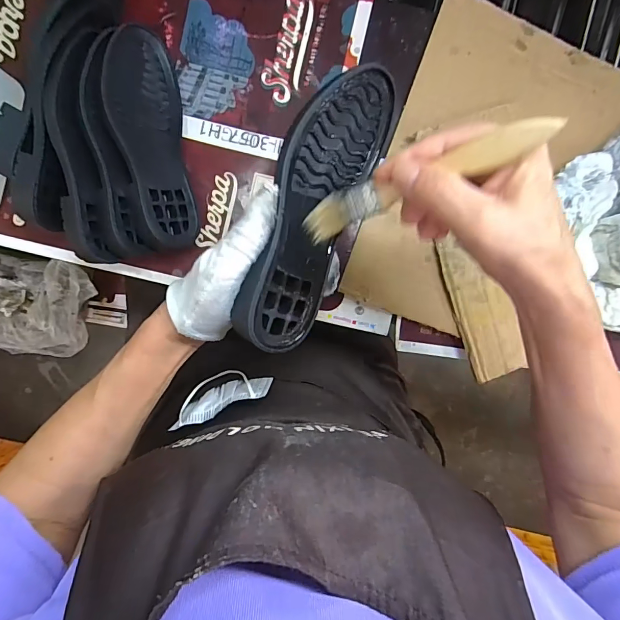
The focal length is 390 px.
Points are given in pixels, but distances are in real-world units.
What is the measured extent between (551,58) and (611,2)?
14.9 cm

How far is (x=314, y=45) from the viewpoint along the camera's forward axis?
39.4 cm

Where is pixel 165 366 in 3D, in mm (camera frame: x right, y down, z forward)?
(-107, 41, 288)

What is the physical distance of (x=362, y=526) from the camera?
18.9 cm

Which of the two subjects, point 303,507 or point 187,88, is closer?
point 303,507

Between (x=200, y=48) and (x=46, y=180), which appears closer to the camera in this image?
(x=46, y=180)

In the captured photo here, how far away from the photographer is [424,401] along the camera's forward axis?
126.6cm

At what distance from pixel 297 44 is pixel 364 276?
0.242 m

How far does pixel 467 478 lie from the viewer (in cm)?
134.3

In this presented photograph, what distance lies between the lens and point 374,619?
6.82 inches

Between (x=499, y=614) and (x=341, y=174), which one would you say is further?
(x=341, y=174)

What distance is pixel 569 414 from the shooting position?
0.266m

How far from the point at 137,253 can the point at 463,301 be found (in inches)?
12.66

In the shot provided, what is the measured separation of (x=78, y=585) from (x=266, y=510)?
0.088 m

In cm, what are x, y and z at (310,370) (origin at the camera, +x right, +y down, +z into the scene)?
(0.0, 6.7, 43.4)

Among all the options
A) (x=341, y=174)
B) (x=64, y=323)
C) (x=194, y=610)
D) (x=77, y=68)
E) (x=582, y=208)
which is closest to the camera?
(x=194, y=610)

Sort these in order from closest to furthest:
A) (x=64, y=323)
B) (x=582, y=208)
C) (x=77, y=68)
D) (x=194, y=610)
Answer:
1. (x=194, y=610)
2. (x=77, y=68)
3. (x=582, y=208)
4. (x=64, y=323)

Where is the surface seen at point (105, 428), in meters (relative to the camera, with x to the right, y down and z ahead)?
(-0.149, 0.086, 0.283)

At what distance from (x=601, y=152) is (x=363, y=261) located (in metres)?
0.259

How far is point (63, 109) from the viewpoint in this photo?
1.040ft

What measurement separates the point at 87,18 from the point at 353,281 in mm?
328

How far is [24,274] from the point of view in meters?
0.962

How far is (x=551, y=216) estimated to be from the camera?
0.205 meters
